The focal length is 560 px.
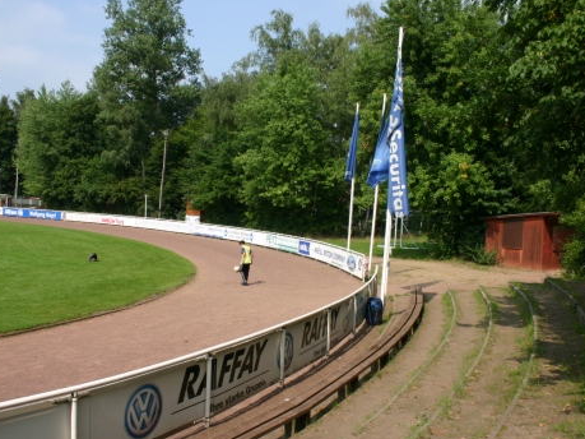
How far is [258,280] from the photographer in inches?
1023

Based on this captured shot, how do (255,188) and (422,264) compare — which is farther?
(255,188)

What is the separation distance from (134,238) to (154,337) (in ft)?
103

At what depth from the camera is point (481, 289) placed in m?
22.2

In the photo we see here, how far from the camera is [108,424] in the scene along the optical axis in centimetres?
635

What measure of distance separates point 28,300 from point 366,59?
26773mm

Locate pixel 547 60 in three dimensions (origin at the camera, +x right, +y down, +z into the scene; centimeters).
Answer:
(437, -272, 980)

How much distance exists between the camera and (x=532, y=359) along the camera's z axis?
11.2 meters

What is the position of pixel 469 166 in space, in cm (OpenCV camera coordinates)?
(1044, -311, 3350)

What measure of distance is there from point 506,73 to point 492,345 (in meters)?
6.06

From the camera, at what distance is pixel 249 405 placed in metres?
9.28

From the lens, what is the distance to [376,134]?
129 ft

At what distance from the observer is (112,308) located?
18.1 metres

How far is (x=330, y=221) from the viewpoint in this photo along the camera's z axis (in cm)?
5546

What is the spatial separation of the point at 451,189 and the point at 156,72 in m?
49.4

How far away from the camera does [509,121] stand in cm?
1368

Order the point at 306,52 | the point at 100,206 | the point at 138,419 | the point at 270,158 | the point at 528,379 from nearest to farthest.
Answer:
the point at 138,419 → the point at 528,379 → the point at 270,158 → the point at 306,52 → the point at 100,206

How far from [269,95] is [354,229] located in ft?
51.9

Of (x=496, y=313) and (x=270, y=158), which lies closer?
(x=496, y=313)

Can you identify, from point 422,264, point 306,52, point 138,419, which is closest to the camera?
point 138,419

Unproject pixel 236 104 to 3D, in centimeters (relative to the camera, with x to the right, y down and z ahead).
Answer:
(-602, -1234, 6051)

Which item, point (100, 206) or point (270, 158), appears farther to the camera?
point (100, 206)

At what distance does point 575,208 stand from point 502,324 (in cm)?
1546
